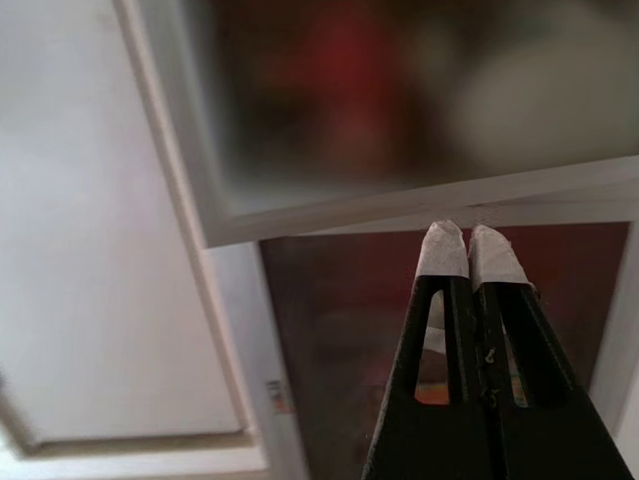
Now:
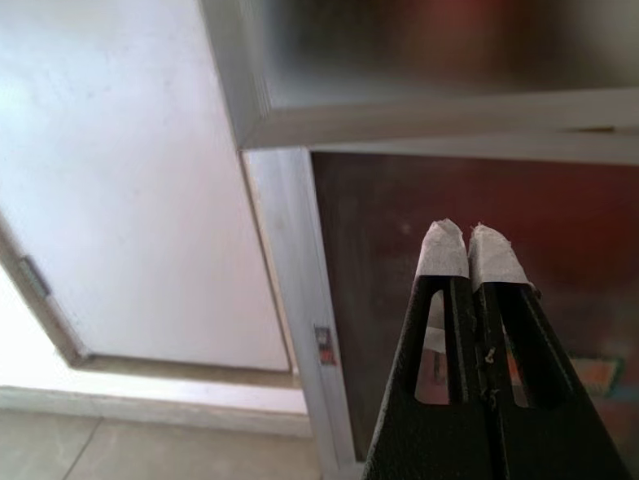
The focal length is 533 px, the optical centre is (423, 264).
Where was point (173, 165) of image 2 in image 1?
[128, 256]
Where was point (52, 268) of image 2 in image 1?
[7, 360]
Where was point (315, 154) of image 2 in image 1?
[262, 243]
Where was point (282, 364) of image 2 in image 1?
[235, 425]
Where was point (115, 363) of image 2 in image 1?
[69, 448]
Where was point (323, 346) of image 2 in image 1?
[276, 398]
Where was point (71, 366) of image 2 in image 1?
[19, 457]
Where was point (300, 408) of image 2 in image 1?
[257, 465]
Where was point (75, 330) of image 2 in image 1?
[25, 419]
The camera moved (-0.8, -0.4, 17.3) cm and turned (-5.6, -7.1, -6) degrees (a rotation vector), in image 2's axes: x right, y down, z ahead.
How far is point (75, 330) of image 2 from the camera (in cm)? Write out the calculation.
In image 1: (25, 419)
Lens distortion: small
Without the rotation = (25, 419) rotated by (5.6, 7.1, 6) degrees = (116, 319)
Disparity in x = 116 − 75 = 41 px
Pixels from centre = 116 − 423 = -307 px
Depth = (focal length × move right − pixels from centre × move ahead) / disparity = (533 × (-0.8) − (-307) × 17.3) / 41 = (-426.4 − (-5311.1)) / 41 = 4884.7 / 41 = 119.1 cm
